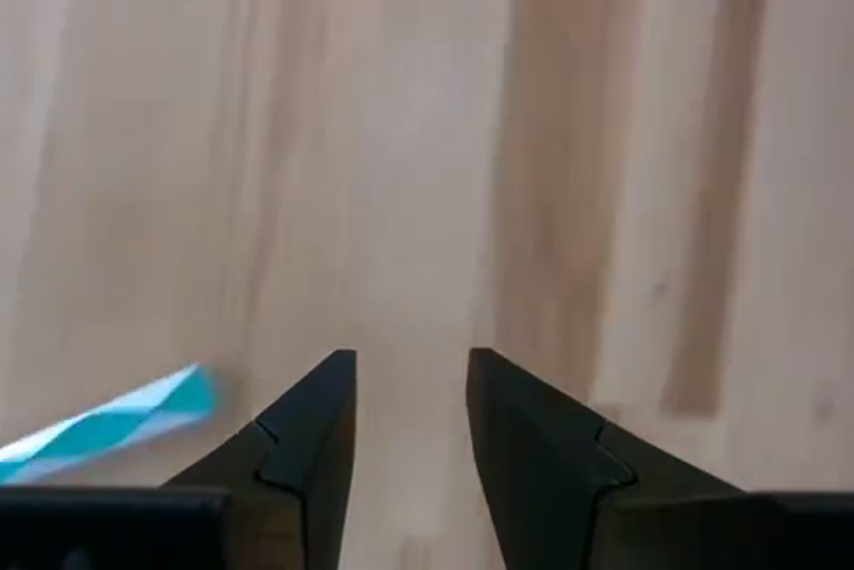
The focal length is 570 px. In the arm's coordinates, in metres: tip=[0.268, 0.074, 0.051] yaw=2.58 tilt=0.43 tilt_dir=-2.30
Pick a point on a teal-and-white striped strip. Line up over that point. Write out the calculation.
Teal-and-white striped strip: pixel (86, 434)
Going straight down, the gripper lands at: (386, 356)
Offset right in the image ~ -0.084 m
Offset up in the image ~ -0.020 m
Image right, in the arm's axes = (cos(yaw), sin(yaw)) = (cos(2.58), sin(2.58)) = (-0.846, 0.533)
Image up, in the arm's axes = (-sin(yaw), cos(yaw)) = (-0.533, -0.846)
Move = offset right * image right + offset up * image up = -0.084 * (-0.846, 0.533) + (-0.020) * (-0.533, -0.846) = (0.082, -0.028) m
New position = tip + move = (0.268, 0.074) + (0.082, -0.028) = (0.350, 0.046) m
Distance to move = sqrt(0.082**2 + (-0.028)**2) = 0.087 m
Lined up to begin with (within 0.02 m)? 0.087 >= 0.02, so no
